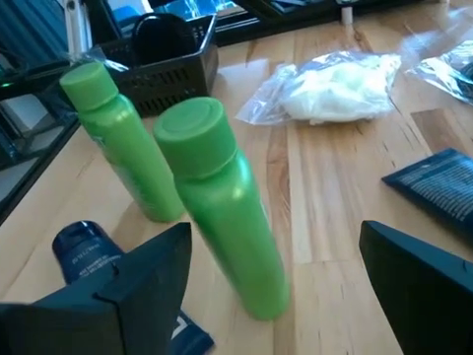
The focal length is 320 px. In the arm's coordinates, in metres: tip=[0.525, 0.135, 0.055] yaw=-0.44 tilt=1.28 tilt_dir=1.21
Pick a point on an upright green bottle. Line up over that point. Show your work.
Upright green bottle: at (225, 217)
Spot straight below the gripper: (308, 310)
Offset right in the picture: about -0.016 m
Offset up in the picture: about -0.004 m
Picture right, in the arm's axes = (cos(yaw), sin(yaw)) = (cos(-0.44), sin(-0.44)) = (0.905, -0.426)
Picture up, in the arm's axes = (-sin(yaw), cos(yaw)) = (0.426, 0.905)
Move = offset right * picture right + offset up * picture up = -0.016 * (0.905, -0.426) + (-0.004) * (0.426, 0.905) = (-0.016, 0.003) m
Goal = tip + move = (0.525, 0.135) + (-0.016, 0.003) = (0.509, 0.138) m
Distance to move = sqrt((-0.016)^2 + 0.003^2) = 0.016 m
Lined up before the move (within 0.02 m)? 0.016 < 0.02, so yes
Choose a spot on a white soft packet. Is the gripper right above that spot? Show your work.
White soft packet: at (339, 84)
Spot straight below the gripper: (308, 310)
Offset right in the picture: about 0.048 m
Offset up in the picture: about 0.142 m
Picture right, in the arm's axes = (cos(yaw), sin(yaw)) = (cos(-0.44), sin(-0.44)) = (0.905, -0.426)
Picture up, in the arm's axes = (-sin(yaw), cos(yaw)) = (0.426, 0.905)
Move = offset right * picture right + offset up * picture up = 0.048 * (0.905, -0.426) + 0.142 * (0.426, 0.905) = (0.104, 0.108) m
Goal = tip + move = (0.525, 0.135) + (0.104, 0.108) = (0.629, 0.243) m
Distance to move = sqrt(0.104^2 + 0.108^2) = 0.150 m
Lined up (within 0.02 m)? 0.150 >= 0.02, so no
